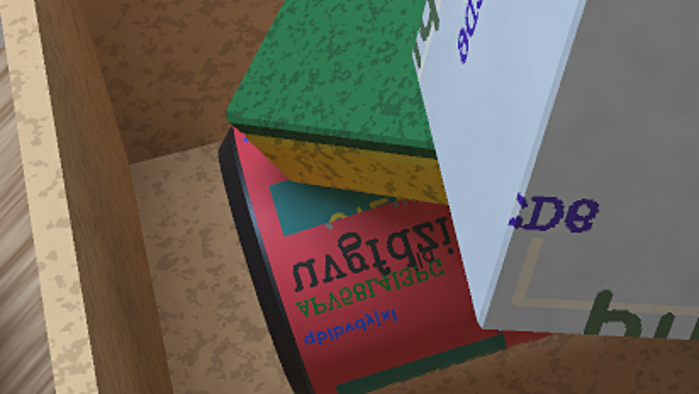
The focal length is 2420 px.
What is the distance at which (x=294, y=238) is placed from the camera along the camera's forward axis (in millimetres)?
511

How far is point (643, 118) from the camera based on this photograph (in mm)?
361

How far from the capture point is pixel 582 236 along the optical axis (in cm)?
37.5

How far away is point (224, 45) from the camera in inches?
26.17

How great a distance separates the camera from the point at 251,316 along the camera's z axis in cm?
63.9

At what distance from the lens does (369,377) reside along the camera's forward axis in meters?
0.527
